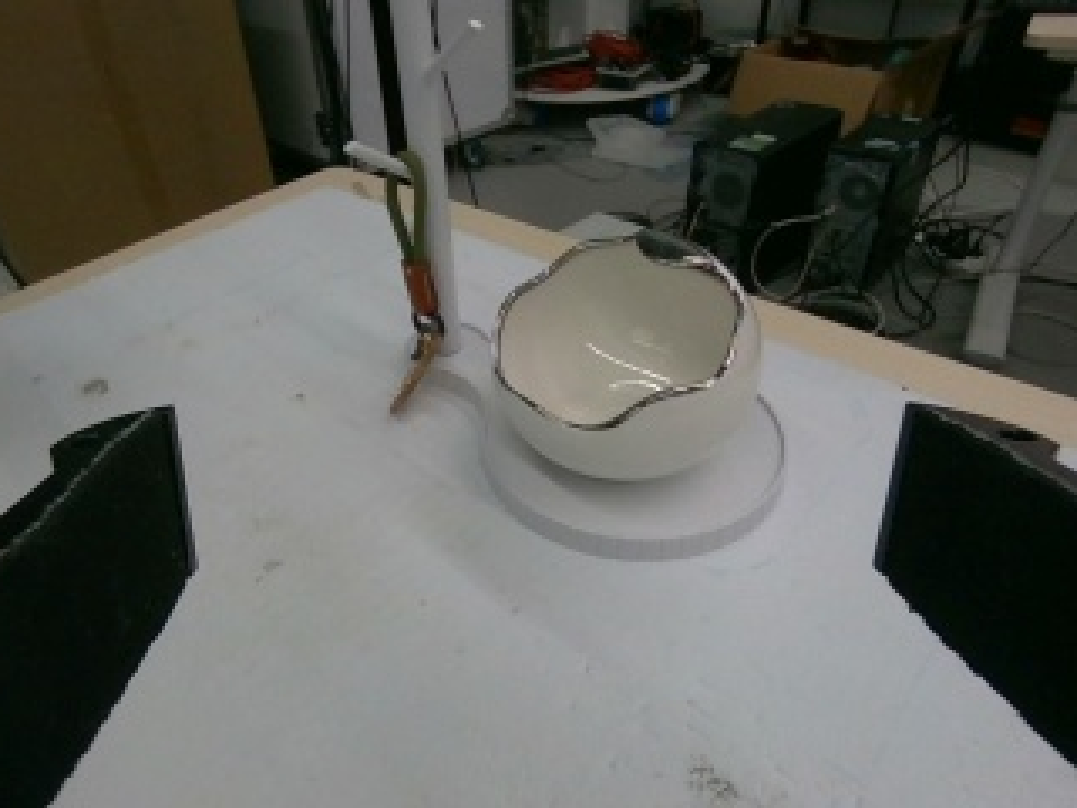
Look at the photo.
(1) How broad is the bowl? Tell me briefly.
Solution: Close to 125 millimeters.
